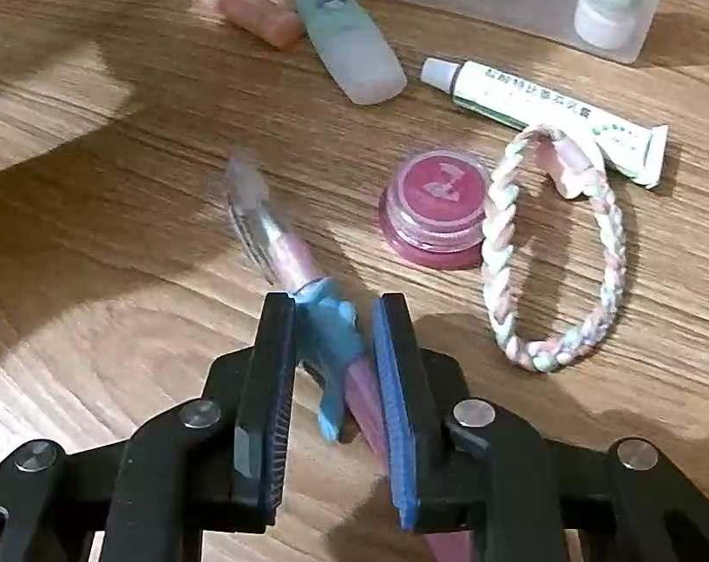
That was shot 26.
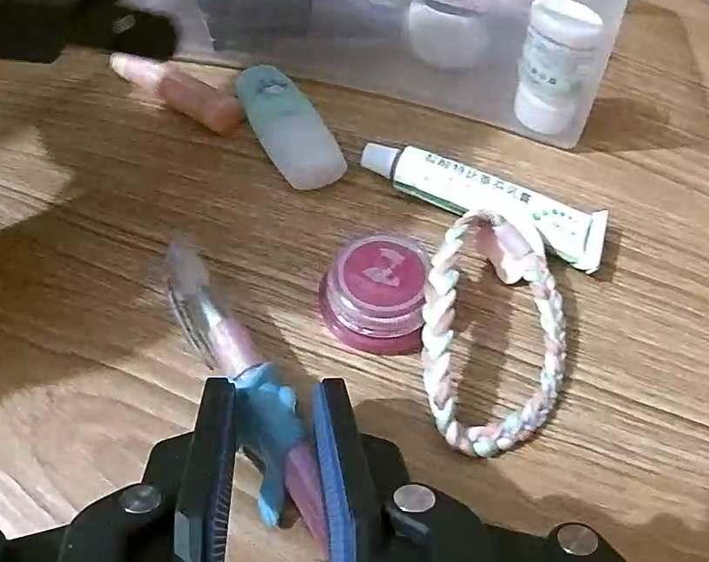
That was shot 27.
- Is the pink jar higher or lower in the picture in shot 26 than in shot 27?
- Higher
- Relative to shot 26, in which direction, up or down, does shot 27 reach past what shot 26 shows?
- Up
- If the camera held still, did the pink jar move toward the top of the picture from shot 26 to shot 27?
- No
